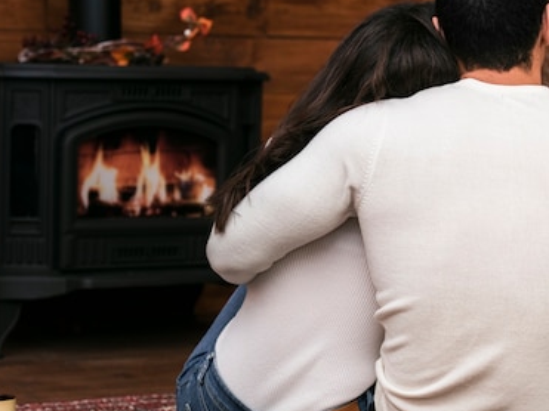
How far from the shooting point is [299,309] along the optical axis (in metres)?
2.15

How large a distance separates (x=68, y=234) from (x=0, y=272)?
0.19 meters

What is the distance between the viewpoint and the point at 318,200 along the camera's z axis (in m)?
2.01

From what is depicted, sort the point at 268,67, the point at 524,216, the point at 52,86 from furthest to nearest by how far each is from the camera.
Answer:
the point at 268,67 > the point at 52,86 > the point at 524,216

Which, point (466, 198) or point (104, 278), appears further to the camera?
point (104, 278)

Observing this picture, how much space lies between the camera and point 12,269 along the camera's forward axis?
365 centimetres

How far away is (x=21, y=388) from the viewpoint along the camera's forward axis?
3279 mm

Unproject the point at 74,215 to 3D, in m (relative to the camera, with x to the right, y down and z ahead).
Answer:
(-0.49, 0.02, 3.68)

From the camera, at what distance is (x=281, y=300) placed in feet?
7.10

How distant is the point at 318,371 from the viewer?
7.15 feet

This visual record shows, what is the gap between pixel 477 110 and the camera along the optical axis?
1970 millimetres

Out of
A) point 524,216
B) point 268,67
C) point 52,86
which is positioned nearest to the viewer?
point 524,216

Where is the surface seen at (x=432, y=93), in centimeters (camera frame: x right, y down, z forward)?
(21, -15, 202)

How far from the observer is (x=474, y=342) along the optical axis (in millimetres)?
1982

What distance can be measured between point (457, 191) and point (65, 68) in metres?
1.83

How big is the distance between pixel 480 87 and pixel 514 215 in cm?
18

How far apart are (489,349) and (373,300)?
0.74 ft

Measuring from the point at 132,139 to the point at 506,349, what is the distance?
1.96 meters

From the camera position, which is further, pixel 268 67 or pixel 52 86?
pixel 268 67

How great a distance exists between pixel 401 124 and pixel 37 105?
1810 millimetres

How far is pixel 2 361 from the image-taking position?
364 centimetres

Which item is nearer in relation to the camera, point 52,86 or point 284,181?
point 284,181

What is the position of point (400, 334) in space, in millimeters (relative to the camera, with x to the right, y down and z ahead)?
(170, 175, 2033)
